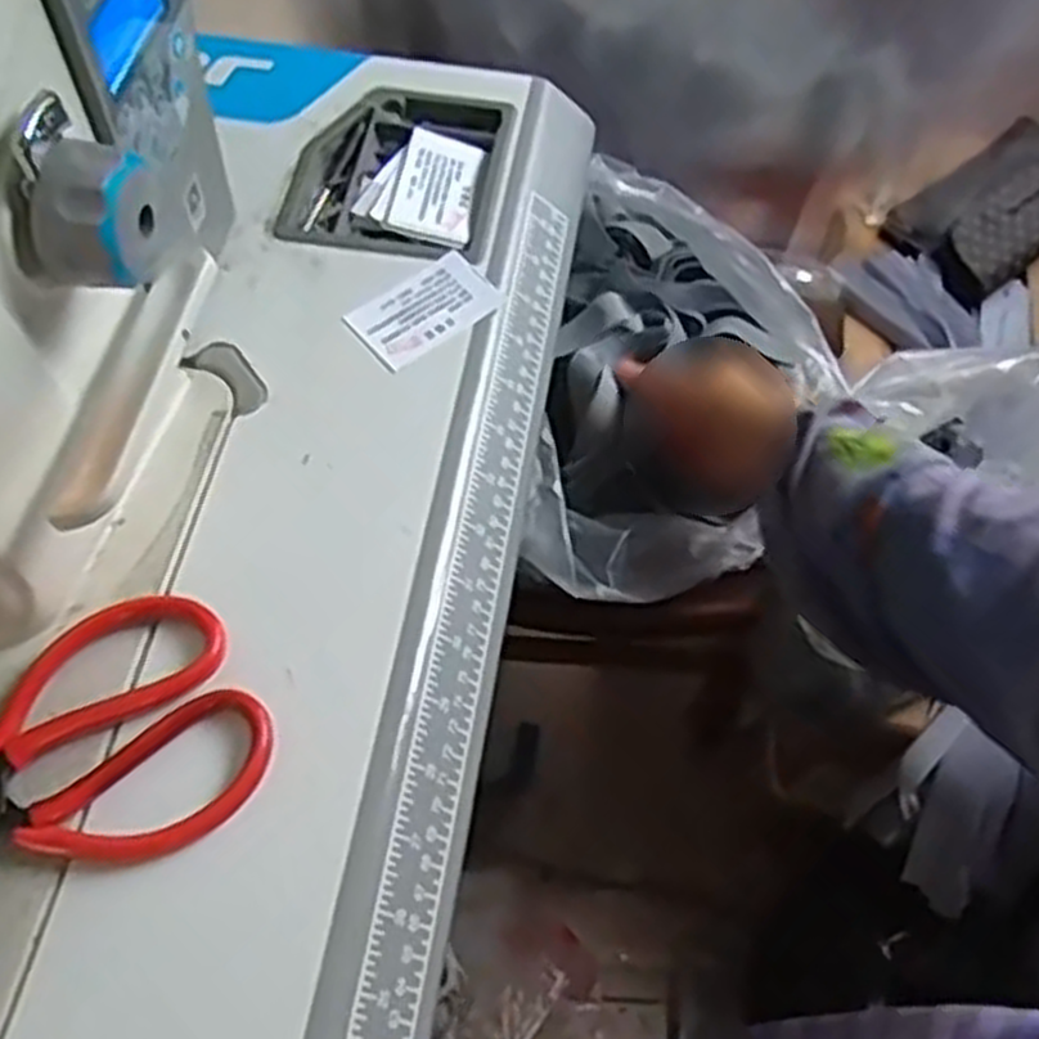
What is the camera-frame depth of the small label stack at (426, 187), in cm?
50.5
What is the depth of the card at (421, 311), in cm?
46.6
